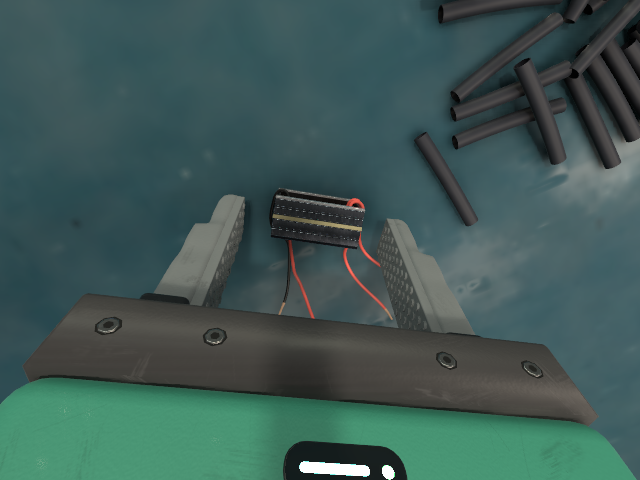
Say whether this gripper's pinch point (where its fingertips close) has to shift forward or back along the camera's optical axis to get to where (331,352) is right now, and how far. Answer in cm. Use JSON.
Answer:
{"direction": "back", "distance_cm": 9.3}

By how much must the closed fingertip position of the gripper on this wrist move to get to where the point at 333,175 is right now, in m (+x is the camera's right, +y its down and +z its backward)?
(0.010, -0.027, -0.013)

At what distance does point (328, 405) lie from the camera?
0.061 metres

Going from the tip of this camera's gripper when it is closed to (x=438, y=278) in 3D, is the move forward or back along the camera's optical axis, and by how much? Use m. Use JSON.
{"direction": "back", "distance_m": 0.039}

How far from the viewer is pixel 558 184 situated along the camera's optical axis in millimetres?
187

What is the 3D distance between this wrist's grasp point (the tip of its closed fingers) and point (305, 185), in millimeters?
26

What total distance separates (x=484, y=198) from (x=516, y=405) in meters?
0.140

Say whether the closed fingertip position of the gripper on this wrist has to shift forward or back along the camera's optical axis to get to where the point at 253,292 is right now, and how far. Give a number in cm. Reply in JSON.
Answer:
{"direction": "forward", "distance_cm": 3.0}

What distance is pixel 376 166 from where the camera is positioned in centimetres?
17.8

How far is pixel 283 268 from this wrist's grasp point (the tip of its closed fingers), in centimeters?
4.0

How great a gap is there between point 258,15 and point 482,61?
0.109 meters

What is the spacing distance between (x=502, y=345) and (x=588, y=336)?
190 millimetres

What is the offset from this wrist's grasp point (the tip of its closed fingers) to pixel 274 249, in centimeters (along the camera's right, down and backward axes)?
(-2.2, 1.2, -2.3)

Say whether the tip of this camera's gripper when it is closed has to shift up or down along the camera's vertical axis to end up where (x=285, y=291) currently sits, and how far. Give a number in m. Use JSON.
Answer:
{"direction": "down", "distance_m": 0.037}

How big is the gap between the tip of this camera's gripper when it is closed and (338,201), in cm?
2.4

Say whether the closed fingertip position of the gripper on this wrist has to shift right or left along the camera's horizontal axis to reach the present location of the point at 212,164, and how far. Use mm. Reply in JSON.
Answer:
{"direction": "left", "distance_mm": 52}

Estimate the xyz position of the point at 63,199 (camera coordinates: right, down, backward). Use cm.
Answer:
(-13.1, -2.1, -17.3)

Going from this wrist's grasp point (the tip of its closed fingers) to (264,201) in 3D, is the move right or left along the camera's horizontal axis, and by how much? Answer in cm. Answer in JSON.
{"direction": "left", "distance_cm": 2.6}

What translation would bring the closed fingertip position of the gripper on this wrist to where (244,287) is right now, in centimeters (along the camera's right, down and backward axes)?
(-4.0, 3.4, -2.9)

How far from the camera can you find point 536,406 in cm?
6.9
